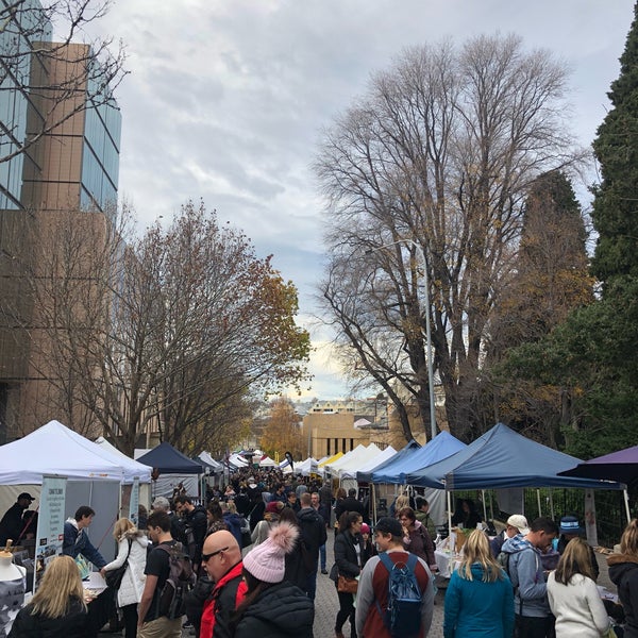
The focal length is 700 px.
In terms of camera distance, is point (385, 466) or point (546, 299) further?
point (546, 299)

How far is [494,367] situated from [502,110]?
54.4ft

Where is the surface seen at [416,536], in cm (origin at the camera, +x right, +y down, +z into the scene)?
(126, 281, 906)

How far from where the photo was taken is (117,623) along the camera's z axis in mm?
9453

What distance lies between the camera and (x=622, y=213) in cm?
1616

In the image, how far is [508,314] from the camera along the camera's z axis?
84.3ft

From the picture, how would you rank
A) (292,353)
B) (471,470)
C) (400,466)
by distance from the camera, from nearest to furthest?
(471,470) < (400,466) < (292,353)

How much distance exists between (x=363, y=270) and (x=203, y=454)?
589 inches

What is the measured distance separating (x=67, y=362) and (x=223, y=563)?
64.1 ft

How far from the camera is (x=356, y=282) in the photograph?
30172 mm

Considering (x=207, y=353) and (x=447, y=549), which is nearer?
(x=447, y=549)

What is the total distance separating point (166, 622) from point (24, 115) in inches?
1293

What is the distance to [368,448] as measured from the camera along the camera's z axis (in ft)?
96.5

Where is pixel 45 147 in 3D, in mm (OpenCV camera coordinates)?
(-15832, -9929, 40594)

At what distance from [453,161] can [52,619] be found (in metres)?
29.2

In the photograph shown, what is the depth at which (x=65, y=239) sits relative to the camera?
71.0 feet

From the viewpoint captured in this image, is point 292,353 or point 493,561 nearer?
point 493,561

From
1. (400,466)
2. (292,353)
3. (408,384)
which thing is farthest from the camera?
(408,384)

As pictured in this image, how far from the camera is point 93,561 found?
368 inches

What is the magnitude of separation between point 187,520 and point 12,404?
25.3 meters

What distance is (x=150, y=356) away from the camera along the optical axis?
2208 centimetres

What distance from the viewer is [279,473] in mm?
48500

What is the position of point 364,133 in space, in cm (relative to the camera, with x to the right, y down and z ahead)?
(208, -852, 3225)
